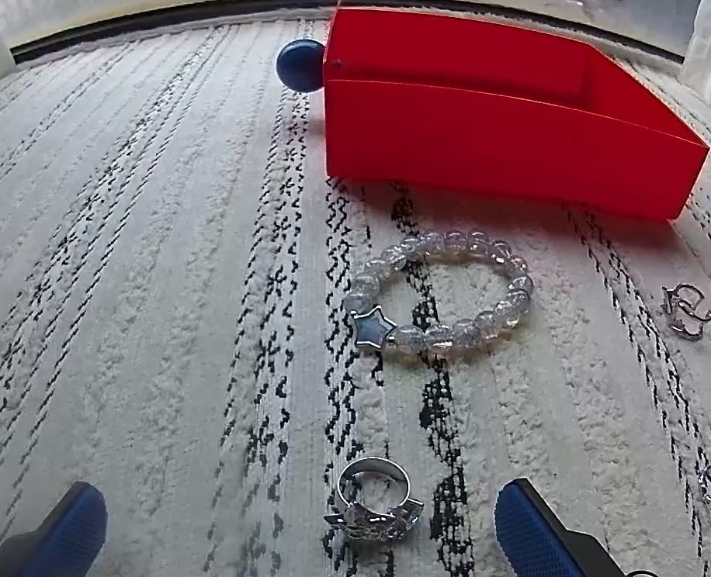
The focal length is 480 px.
Q1. What's the camera's distance to pixel x=528, y=560? Reply in plain English.
A1. The distance between the lens and pixel x=528, y=560 is 8.9 cm.

Q2. What's the camera's distance to pixel x=154, y=564? Reply in plain English.
A2. The distance between the lens and pixel x=154, y=564 is 10.1 cm.

Q3. What's the camera's distance to pixel x=511, y=539? Reply in plain English.
A3. The distance between the lens and pixel x=511, y=539 is 9.9 cm.

Q4. What's the camera's distance to pixel x=479, y=240? Reply in plain English.
A4. The distance between the lens and pixel x=479, y=240 is 19.3 cm.

Q5. What's the camera's distance to pixel x=123, y=128? Reply in plain English.
A5. The distance between the lens and pixel x=123, y=128 is 28.7 cm.

Q6. What's the camera's distance to pixel x=99, y=306? Reply in plain English.
A6. The distance between the lens and pixel x=99, y=306 is 16.8 cm.

Q7. Depth reading at pixel x=123, y=368? Reply in plain English.
A7. By my estimate, pixel x=123, y=368 is 14.6 cm from the camera.

